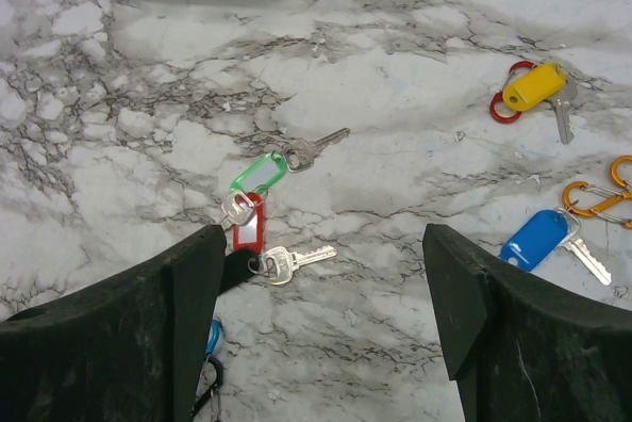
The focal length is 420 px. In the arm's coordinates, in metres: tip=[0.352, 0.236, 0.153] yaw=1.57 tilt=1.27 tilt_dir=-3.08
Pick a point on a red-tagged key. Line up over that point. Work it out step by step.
Red-tagged key: at (249, 237)
Going straight down, the gripper lands at: (369, 286)
Gap right in the image ≈ -0.083 m
Gap up in the image ≈ 0.037 m
Image right, in the arm's axes = (cos(yaw), sin(yaw)) = (cos(1.57), sin(1.57)) = (0.001, 1.000)
Image up, in the arm's axes = (-sin(yaw), cos(yaw)) = (-1.000, 0.001)
Move = gap right · image right + gap up · image up = -0.083 · (0.001, 1.000) + 0.037 · (-1.000, 0.001) = (-0.037, -0.083) m
Goal = tip + move = (0.352, 0.236) + (-0.037, -0.083) = (0.315, 0.153) m
Length of the move = √((-0.037)² + (-0.083)²) = 0.091 m
Already lined up (within 0.02 m)? 0.091 ≥ 0.02, so no
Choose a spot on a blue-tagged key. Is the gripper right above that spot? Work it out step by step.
Blue-tagged key: at (545, 229)
Going straight down, the gripper lands at: (369, 286)
Gap right in the image ≈ 0.113 m
Gap up in the image ≈ 0.029 m
Image right, in the arm's axes = (cos(yaw), sin(yaw)) = (cos(1.57), sin(1.57)) = (0.001, 1.000)
Image up, in the arm's axes = (-sin(yaw), cos(yaw)) = (-1.000, 0.001)
Move = gap right · image right + gap up · image up = 0.113 · (0.001, 1.000) + 0.029 · (-1.000, 0.001) = (-0.029, 0.113) m
Goal = tip + move = (0.352, 0.236) + (-0.029, 0.113) = (0.323, 0.349) m
Length of the move = √((-0.029)² + 0.113²) = 0.117 m
Lined up (within 0.02 m)? 0.117 ≥ 0.02, so no
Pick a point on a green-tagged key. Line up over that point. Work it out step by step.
Green-tagged key: at (268, 168)
Going straight down, the gripper lands at: (369, 286)
Gap right in the image ≈ -0.072 m
Gap up in the image ≈ 0.088 m
Image right, in the arm's axes = (cos(yaw), sin(yaw)) = (cos(1.57), sin(1.57)) = (0.001, 1.000)
Image up, in the arm's axes = (-sin(yaw), cos(yaw)) = (-1.000, 0.001)
Move = gap right · image right + gap up · image up = -0.072 · (0.001, 1.000) + 0.088 · (-1.000, 0.001) = (-0.088, -0.072) m
Goal = tip + move = (0.352, 0.236) + (-0.088, -0.072) = (0.264, 0.164) m
Length of the move = √((-0.088)² + (-0.072)²) = 0.114 m
Already lined up (within 0.02 m)? 0.114 ≥ 0.02, so no
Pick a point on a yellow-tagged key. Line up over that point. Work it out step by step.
Yellow-tagged key: at (545, 80)
Going straight down, the gripper lands at: (369, 286)
Gap right in the image ≈ 0.129 m
Gap up in the image ≈ 0.131 m
Image right, in the arm's axes = (cos(yaw), sin(yaw)) = (cos(1.57), sin(1.57)) = (0.001, 1.000)
Image up, in the arm's axes = (-sin(yaw), cos(yaw)) = (-1.000, 0.001)
Move = gap right · image right + gap up · image up = 0.129 · (0.001, 1.000) + 0.131 · (-1.000, 0.001) = (-0.131, 0.129) m
Goal = tip + move = (0.352, 0.236) + (-0.131, 0.129) = (0.221, 0.365) m
Length of the move = √((-0.131)² + 0.129²) = 0.184 m
Already lined up (within 0.02 m)? 0.184 ≥ 0.02, so no
